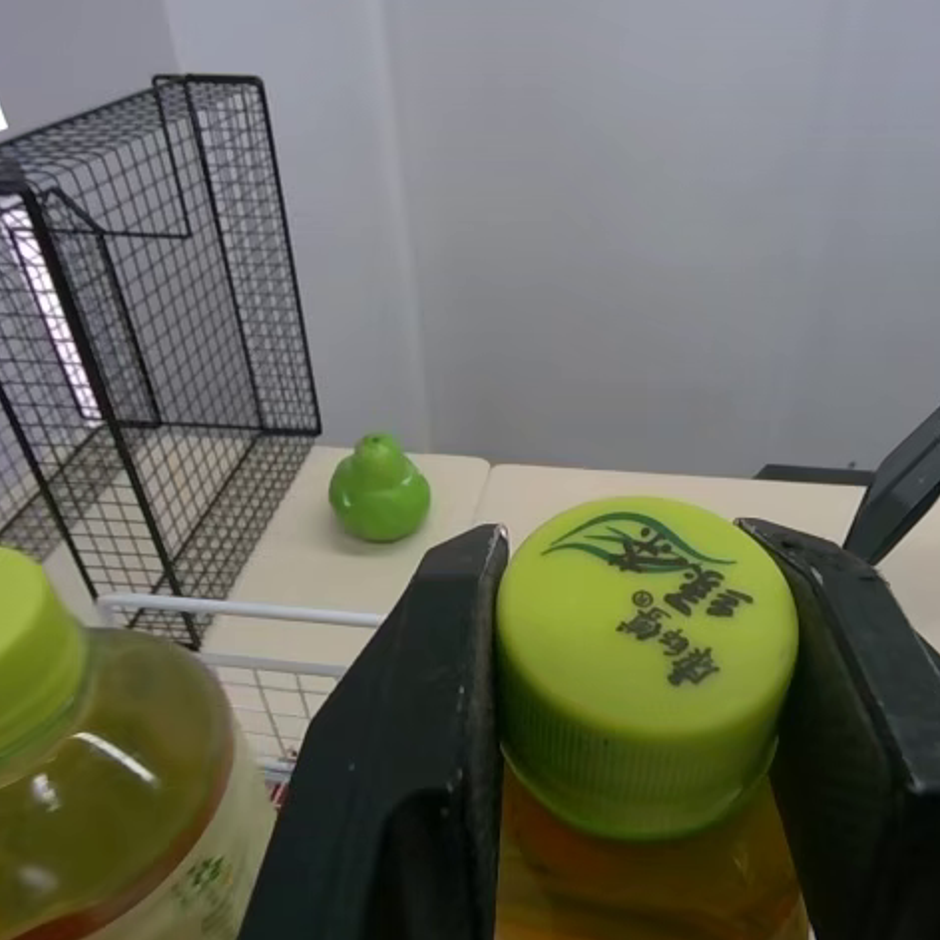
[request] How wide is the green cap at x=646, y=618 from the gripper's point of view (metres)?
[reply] It's about 0.027 metres across.
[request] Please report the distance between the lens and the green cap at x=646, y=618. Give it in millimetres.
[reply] It's roughly 77 millimetres from the lens.
